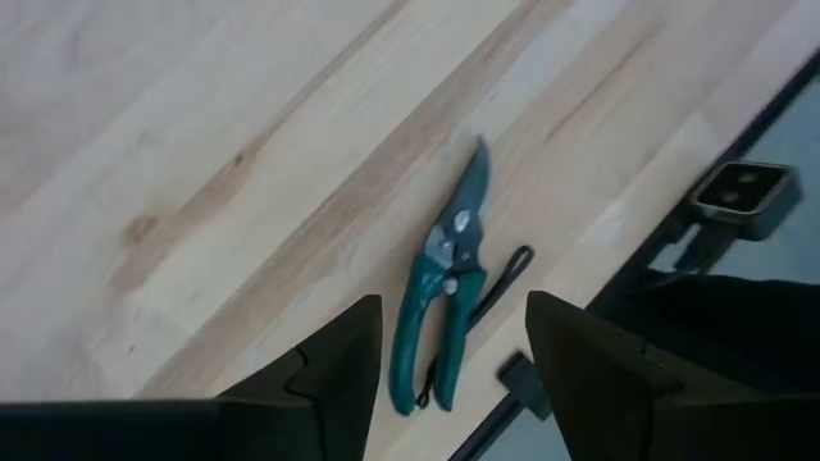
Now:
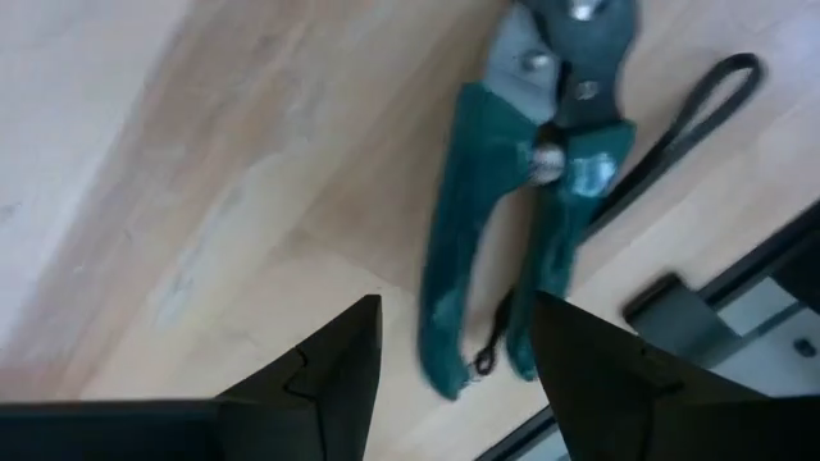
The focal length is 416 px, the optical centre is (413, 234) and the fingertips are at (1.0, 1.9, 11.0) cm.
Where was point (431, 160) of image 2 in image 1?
[398, 289]
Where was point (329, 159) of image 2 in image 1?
[353, 282]
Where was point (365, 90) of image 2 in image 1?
[372, 253]
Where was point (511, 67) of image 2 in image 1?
[435, 246]
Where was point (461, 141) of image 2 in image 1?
[414, 275]
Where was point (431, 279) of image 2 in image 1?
[397, 341]
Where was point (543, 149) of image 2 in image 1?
[449, 279]
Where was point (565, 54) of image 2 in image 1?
[455, 242]
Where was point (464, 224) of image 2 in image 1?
[414, 313]
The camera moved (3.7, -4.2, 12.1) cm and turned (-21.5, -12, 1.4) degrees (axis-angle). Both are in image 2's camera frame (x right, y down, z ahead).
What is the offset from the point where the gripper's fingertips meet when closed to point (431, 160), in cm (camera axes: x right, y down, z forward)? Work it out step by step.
Same point in image 1: (398, 289)
Lens distortion: small
Corrected for the turn = (398, 289) rotated by (21.5, 12, -1.4) degrees = (487, 129)
Parallax in x = 487 − 431 = 56 px
Pixels from centre = 487 − 413 = 74 px
Depth = (focal length × move right − pixels from centre × move ahead) ÷ parallax = (416 × 3.7 − 74 × 12.1) ÷ 56 = (1539.2 − 895.4) ÷ 56 = 643.8 ÷ 56 = 11.5 cm
Right of the camera = (x − centre x) × depth ÷ focal length = (431 − 413) × 11.5 ÷ 416 = 0.5 cm
Down from the camera = (y − centre y) × depth ÷ focal length = (160 − 234) × 11.5 ÷ 416 = -2.0 cm
Offset = (right, down, depth) − fingertips = (0.5, -2.0, 11.5) − (1.0, 1.9, 11.0) = (-0.5, -3.9, 0.5) cm
Is that point where the fingertips would close? no
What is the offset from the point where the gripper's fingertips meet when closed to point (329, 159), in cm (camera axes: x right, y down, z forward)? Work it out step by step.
Same point in image 1: (353, 282)
Lens distortion: small
Corrected for the turn = (353, 282) rotated by (21.5, 12, -1.4) degrees = (440, 123)
Parallax in x = 440 − 329 = 111 px
Pixels from centre = 440 − 413 = 27 px
Depth = (focal length × move right − pixels from centre × move ahead) ÷ parallax = (416 × 3.7 − 27 × 12.1) ÷ 111 = (1539.2 − 326.7) ÷ 111 = 1212.5 ÷ 111 = 10.9 cm
Right of the camera = (x − centre x) × depth ÷ focal length = (329 − 413) × 10.9 ÷ 416 = -2.2 cm
Down from the camera = (y − centre y) × depth ÷ focal length = (159 − 234) × 10.9 ÷ 416 = -2.0 cm
Offset = (right, down, depth) − fingertips = (-2.2, -2.0, 10.9) − (1.0, 1.9, 11.0) = (-3.2, -3.9, -0.1) cm
Is that point where the fingertips would close? no
